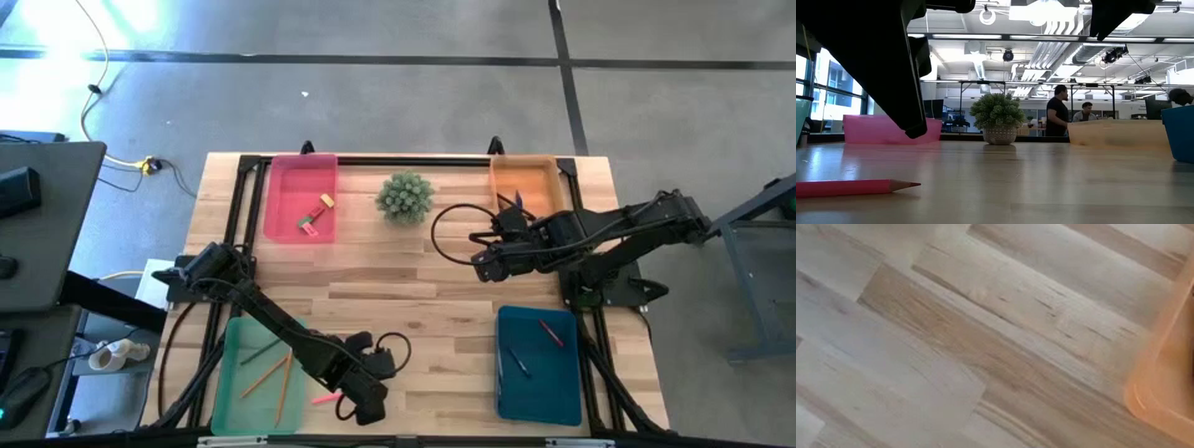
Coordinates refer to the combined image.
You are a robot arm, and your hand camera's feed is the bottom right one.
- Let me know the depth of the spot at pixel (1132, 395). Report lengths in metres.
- It's about 0.341 m away.
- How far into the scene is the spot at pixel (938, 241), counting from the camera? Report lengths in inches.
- It's 14.5 in away.
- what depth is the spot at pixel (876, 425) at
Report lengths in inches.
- 12.7 in from the camera.
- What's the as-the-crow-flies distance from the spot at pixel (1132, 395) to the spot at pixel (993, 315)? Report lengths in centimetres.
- Estimated: 11.5 cm.
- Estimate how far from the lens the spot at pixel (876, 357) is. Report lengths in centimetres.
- Looks like 33.7 cm.
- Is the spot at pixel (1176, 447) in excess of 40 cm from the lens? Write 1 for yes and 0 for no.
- 0
